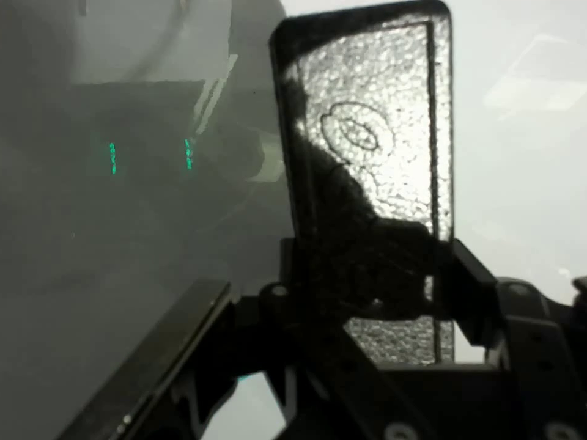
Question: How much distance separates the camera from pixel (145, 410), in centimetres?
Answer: 8.0 centimetres

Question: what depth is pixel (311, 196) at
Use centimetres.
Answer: 15.1 centimetres

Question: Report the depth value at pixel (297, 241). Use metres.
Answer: 0.149 metres

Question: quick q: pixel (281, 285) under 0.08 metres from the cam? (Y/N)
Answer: N

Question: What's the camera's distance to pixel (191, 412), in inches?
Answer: 3.7 inches

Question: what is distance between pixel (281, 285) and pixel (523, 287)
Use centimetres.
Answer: 6.8 centimetres

